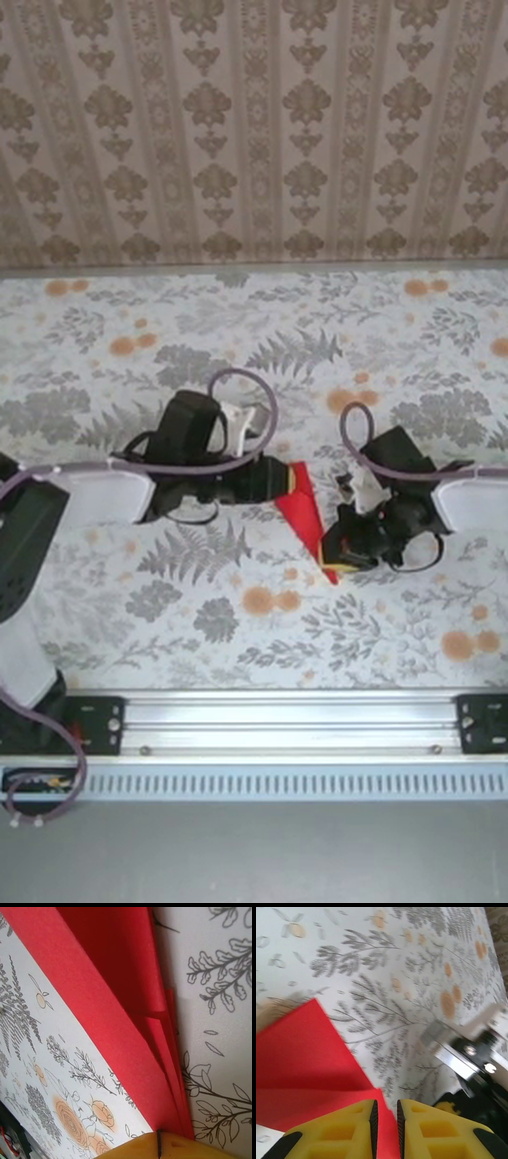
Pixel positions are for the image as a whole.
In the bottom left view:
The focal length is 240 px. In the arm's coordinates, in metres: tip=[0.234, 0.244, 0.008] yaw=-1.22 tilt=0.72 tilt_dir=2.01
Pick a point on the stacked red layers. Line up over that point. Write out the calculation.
Stacked red layers: at (113, 986)
Going straight down, the gripper lands at: (163, 1140)
Offset right in the image ~ -0.010 m
Offset up in the image ~ 0.061 m
Image right, in the arm's axes = (cos(yaw), sin(yaw)) = (cos(-1.22), sin(-1.22)) = (0.344, -0.939)
Image up, in the arm's axes = (-sin(yaw), cos(yaw)) = (0.939, 0.344)
Move = offset right * image right + offset up * image up = -0.010 * (0.344, -0.939) + 0.061 * (0.939, 0.344) = (0.054, 0.030) m
New position = tip + move = (0.234, 0.244) + (0.054, 0.030) = (0.288, 0.274) m
Length of the move = sqrt(0.054**2 + 0.030**2) = 0.062 m
Already lined up (within 0.02 m)? 0.062 >= 0.02, so no
